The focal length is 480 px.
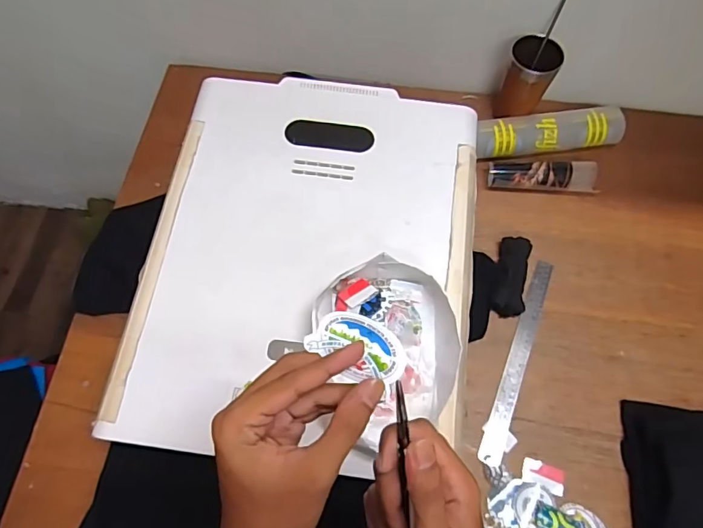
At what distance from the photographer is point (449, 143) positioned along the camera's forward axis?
65.8cm

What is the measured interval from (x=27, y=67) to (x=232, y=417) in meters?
2.040

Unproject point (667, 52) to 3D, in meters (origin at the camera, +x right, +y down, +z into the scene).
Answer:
(0.560, -0.373, 0.850)

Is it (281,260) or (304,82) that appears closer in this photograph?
(281,260)

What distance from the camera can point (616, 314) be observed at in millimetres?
758

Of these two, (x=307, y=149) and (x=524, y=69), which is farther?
(x=524, y=69)

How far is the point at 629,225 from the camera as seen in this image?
826 millimetres

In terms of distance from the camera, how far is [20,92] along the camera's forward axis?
1783 millimetres

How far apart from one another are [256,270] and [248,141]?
188 millimetres

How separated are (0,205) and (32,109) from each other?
1.264 feet

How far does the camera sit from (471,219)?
0.632m

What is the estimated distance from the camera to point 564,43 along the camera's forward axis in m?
0.947

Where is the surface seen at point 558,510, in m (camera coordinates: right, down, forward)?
(0.275, 0.327, 0.639)

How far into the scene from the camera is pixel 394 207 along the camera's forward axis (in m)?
0.628

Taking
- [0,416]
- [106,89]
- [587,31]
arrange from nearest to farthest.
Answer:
1. [587,31]
2. [0,416]
3. [106,89]

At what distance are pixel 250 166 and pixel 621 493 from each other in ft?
2.202

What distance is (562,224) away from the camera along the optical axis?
80.3 centimetres

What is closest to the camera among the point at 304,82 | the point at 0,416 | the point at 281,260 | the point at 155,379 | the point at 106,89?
the point at 155,379

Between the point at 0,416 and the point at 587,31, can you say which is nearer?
the point at 587,31

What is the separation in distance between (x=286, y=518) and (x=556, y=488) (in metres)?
0.514

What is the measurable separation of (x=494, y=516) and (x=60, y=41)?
6.914ft

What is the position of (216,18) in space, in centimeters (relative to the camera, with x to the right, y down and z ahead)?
(-59.1, -107.2, 209.8)

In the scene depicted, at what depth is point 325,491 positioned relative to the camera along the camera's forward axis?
0.281m
